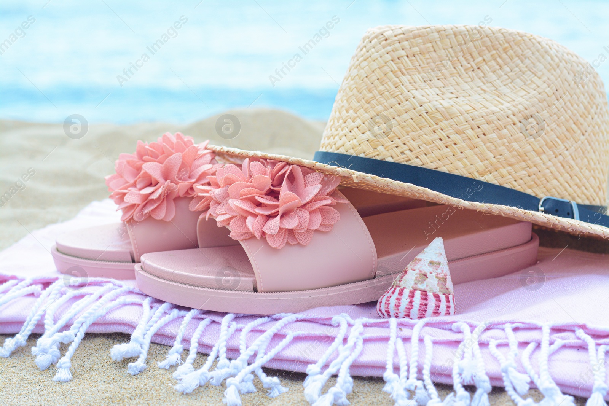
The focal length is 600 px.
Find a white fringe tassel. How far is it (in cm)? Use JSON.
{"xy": [178, 343], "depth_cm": 35.2}
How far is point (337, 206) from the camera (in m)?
0.39
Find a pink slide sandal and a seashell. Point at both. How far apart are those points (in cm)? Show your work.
Pink slide sandal: pixel (324, 251), depth ≈ 37.1 cm
Seashell: pixel (421, 287), depth ≈ 36.3 cm
Gap in the image plane ≈ 6.2 cm
Depth gap = 37.1 - 36.3 = 0.8 cm
Total distance = √(gap in the image plane² + depth gap²) = √(6.2² + 0.8²) = 6.3 cm
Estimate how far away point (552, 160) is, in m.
0.41
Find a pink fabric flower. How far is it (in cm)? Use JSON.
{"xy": [271, 201], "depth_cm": 36.7}
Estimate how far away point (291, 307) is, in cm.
36.6
